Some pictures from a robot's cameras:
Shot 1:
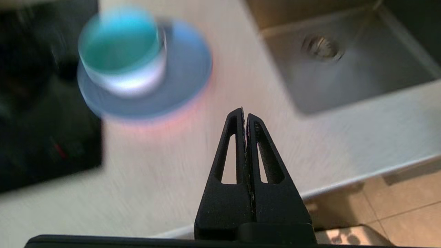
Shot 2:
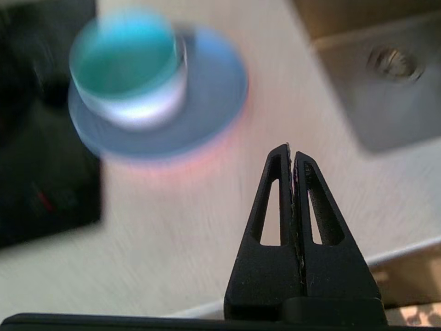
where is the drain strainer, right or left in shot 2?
right
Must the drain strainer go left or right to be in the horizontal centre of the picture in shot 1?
left
